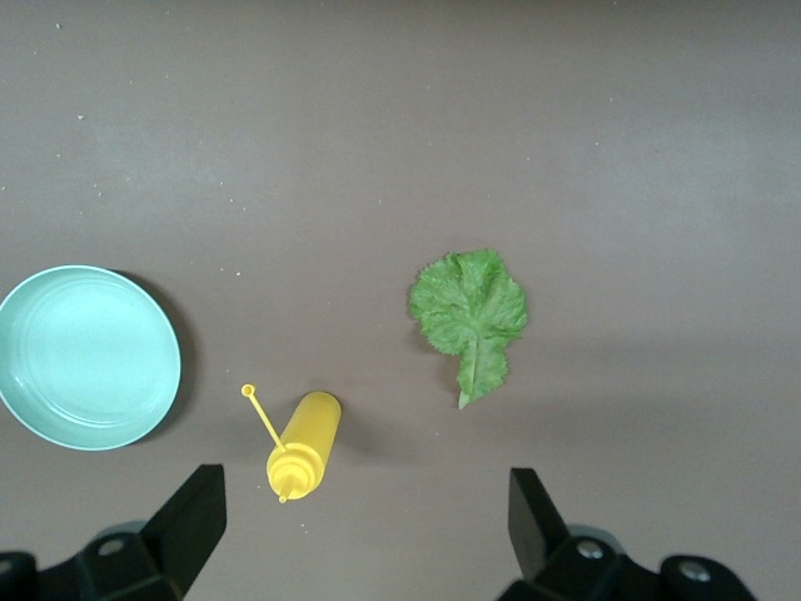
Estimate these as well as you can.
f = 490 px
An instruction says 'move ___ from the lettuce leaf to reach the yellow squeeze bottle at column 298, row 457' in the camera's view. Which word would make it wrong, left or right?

right

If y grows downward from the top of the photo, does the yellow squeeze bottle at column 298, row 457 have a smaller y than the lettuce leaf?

no

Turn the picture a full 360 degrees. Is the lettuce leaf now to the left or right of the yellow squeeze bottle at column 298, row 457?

right

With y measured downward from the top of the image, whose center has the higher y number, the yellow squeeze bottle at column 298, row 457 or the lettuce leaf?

the yellow squeeze bottle

